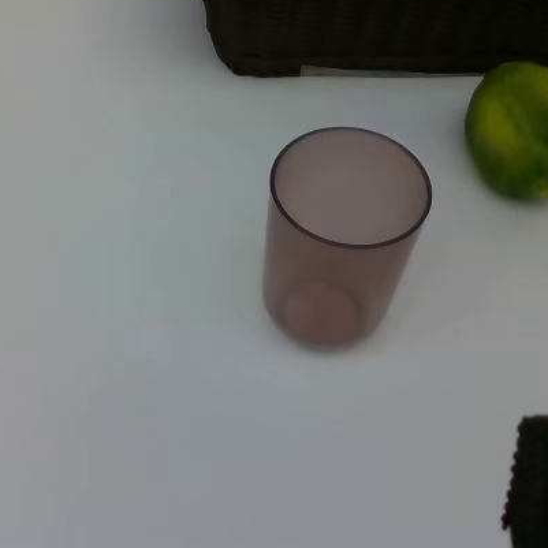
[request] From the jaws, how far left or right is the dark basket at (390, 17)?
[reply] right by 98 millimeters
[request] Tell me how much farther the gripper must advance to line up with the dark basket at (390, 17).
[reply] 390 millimeters
